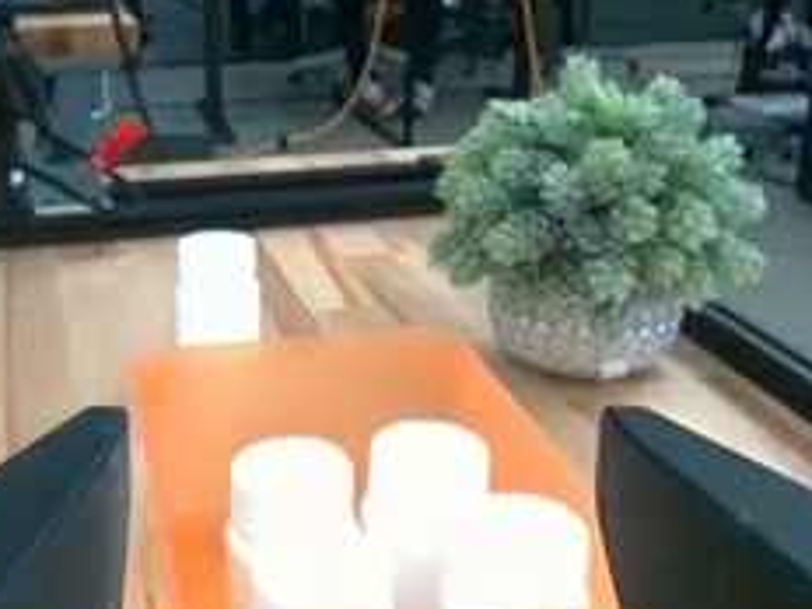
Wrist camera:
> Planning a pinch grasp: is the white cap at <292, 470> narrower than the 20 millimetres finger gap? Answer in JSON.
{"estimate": false}
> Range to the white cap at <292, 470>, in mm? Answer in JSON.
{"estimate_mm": 340}
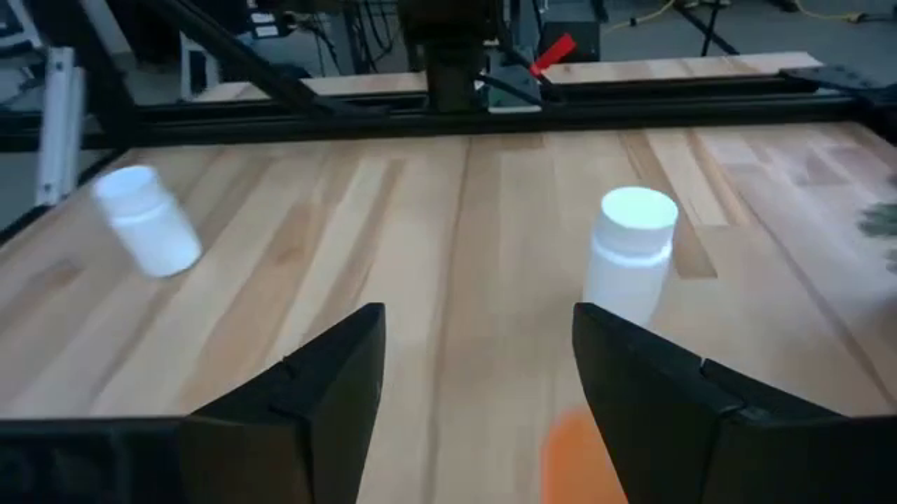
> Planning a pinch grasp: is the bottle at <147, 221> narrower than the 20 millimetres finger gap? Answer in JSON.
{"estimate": false}
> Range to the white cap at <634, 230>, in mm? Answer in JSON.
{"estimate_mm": 212}
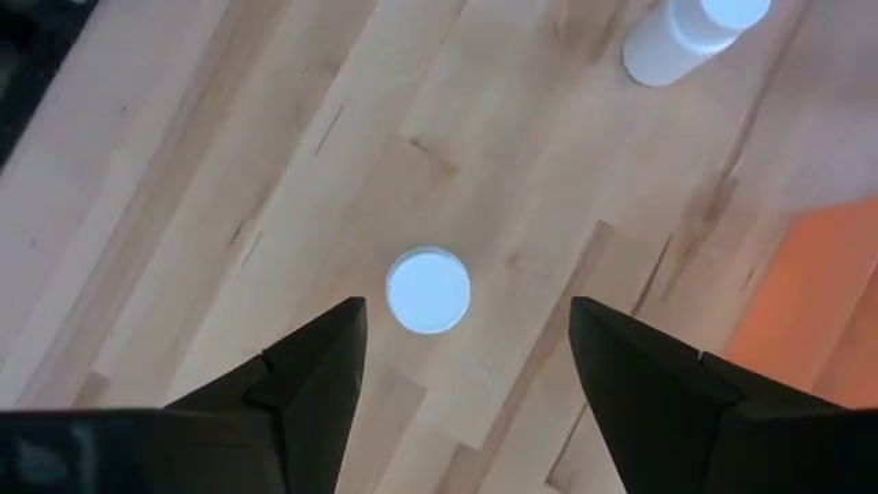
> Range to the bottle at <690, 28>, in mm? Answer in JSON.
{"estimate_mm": 211}
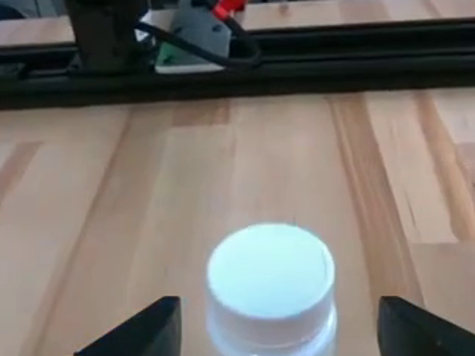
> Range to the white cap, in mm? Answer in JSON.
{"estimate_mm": 132}
